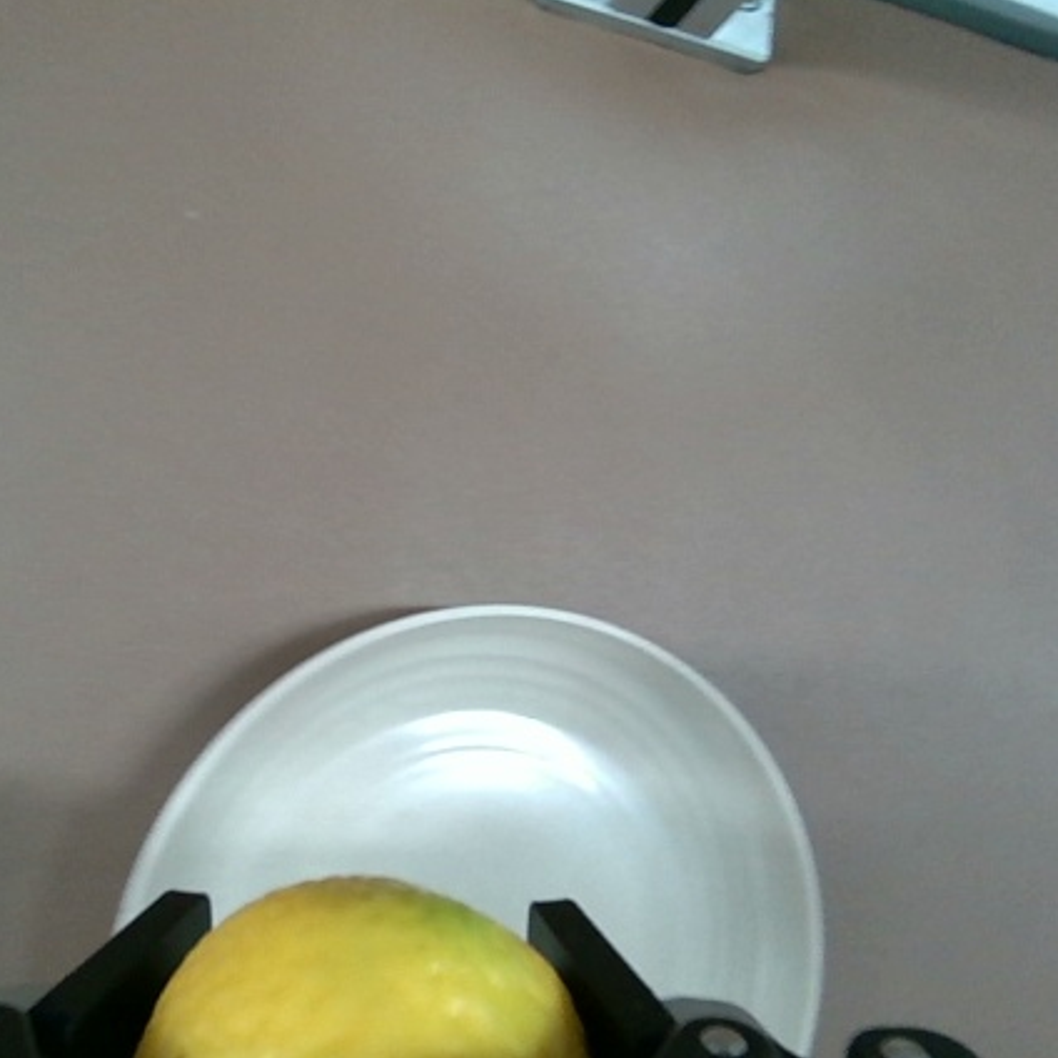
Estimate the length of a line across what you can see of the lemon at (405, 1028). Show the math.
Real span: about 5.0 cm
Endpoints: (148, 1028), (580, 1028)
Apparent span = 580 - 148 = 432 px
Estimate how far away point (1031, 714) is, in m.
0.34
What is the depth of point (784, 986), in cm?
27.7
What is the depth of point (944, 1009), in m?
0.32
